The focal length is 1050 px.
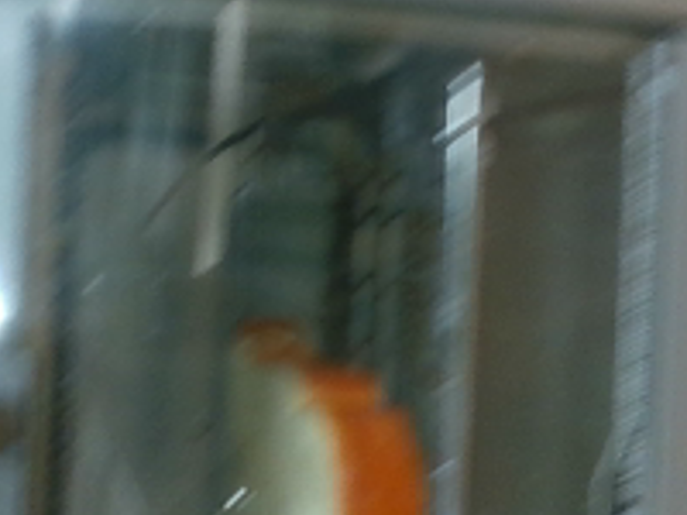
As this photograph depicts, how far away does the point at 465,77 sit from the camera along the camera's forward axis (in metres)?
0.226

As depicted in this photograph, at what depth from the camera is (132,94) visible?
0.223 meters

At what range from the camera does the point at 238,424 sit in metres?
0.268

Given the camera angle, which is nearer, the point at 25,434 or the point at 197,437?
the point at 25,434

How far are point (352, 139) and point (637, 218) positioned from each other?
2.53 inches

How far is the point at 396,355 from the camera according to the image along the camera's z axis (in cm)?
24.5

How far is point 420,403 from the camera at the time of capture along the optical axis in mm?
239

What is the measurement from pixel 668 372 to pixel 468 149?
0.065m

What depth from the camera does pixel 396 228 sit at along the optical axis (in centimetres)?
24.2

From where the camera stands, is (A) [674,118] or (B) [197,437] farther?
(B) [197,437]

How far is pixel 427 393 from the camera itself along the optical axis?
23.7 cm

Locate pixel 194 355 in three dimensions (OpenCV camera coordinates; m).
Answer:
(-0.037, 0.024, 0.256)

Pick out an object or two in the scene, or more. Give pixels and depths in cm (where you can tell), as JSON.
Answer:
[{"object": "glass door", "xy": [163, 296]}, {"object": "toast", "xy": [341, 496], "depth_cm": 23.1}]

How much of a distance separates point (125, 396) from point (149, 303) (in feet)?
0.075

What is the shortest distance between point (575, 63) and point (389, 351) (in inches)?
3.03

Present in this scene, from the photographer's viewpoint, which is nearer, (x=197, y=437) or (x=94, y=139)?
(x=94, y=139)

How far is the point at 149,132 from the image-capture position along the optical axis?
230 mm

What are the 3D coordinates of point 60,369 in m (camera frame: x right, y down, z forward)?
(-0.063, 0.025, 0.232)
